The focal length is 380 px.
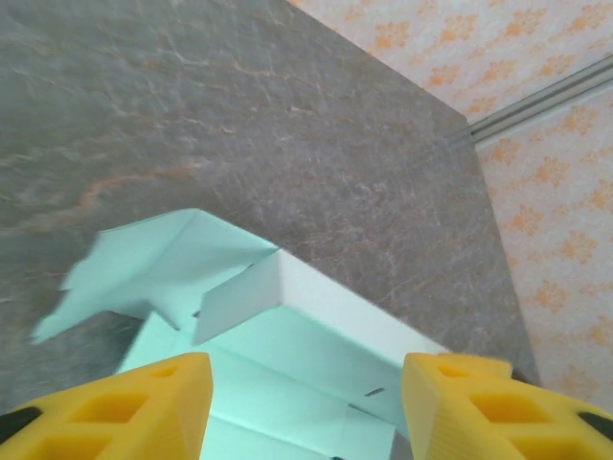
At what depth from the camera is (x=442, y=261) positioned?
1.622 feet

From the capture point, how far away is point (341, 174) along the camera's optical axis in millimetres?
402

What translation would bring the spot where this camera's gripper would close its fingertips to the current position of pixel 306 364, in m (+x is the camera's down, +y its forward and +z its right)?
(0.037, 0.109, 0.002)

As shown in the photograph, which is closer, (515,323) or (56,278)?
(56,278)

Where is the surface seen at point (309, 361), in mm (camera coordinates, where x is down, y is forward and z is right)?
(69, 197, 4)

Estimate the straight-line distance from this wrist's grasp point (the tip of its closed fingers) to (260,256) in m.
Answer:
0.09

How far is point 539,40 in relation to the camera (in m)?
0.55

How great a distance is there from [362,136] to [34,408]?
0.43m

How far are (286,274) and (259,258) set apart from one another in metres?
0.02

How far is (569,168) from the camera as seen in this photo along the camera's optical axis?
64.7 centimetres

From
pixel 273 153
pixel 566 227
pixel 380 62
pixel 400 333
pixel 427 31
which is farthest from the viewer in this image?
pixel 566 227

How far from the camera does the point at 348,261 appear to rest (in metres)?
0.37

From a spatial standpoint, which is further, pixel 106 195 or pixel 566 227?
pixel 566 227

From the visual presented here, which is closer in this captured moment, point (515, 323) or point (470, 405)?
point (470, 405)

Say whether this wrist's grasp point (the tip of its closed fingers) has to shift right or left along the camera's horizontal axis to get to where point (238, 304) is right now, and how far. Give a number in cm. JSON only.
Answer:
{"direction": "left", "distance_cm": 2.9}

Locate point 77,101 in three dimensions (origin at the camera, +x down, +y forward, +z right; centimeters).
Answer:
(-8.2, 23.7, -14.3)

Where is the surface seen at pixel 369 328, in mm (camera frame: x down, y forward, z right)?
(47, 180, 32)

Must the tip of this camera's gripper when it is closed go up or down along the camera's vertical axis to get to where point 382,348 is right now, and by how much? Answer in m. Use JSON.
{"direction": "down", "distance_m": 0.021}

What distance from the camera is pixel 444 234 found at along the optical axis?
0.52 meters

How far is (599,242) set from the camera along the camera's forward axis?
1.981 ft

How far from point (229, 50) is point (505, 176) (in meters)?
0.60

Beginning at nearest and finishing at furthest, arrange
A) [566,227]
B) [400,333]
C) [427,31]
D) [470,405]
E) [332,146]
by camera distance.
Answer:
1. [470,405]
2. [400,333]
3. [332,146]
4. [427,31]
5. [566,227]

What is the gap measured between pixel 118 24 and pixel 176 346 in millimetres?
233

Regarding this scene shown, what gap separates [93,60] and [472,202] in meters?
0.57

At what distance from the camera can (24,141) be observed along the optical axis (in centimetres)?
21.1

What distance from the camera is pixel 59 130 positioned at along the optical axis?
8.87 inches

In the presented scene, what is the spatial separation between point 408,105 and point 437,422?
561 millimetres
